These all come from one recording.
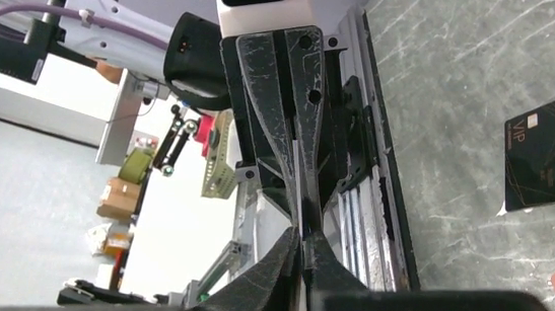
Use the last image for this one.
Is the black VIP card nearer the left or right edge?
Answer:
right
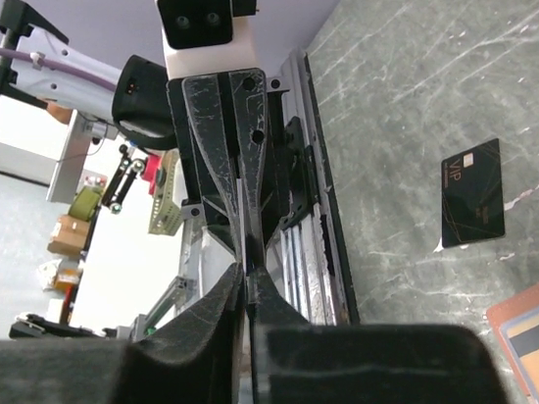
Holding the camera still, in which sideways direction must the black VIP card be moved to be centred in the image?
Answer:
left
